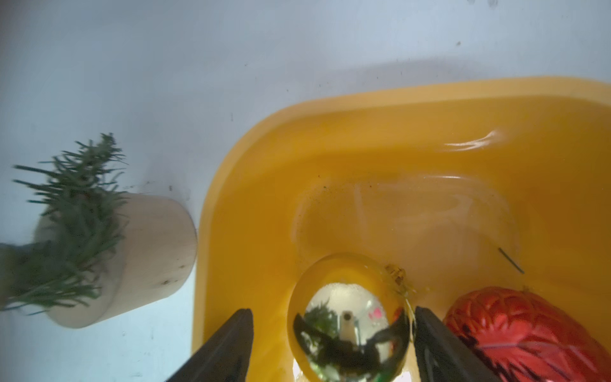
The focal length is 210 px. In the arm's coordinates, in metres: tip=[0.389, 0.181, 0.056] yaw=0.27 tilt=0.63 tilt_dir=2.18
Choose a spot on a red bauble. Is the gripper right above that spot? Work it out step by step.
Red bauble: pixel (520, 335)
Where the gripper would land: (324, 319)
Offset right in the image ≈ 0.074 m
Offset up in the image ≈ 0.000 m
Image right, in the arm's axes = (cos(yaw), sin(yaw)) = (cos(0.27), sin(0.27)) = (0.964, 0.267)
Image up, in the arm's axes = (-sin(yaw), cos(yaw)) = (-0.267, 0.964)
Move = offset right · image right + offset up · image up = 0.074 · (0.964, 0.267) + 0.000 · (-0.267, 0.964) = (0.071, 0.020) m
Goal = tip + move = (0.389, 0.181) + (0.071, 0.020) = (0.460, 0.201) m
Length of the move = √(0.071² + 0.020²) = 0.074 m
Lined up (within 0.02 m)? 0.074 ≥ 0.02, so no
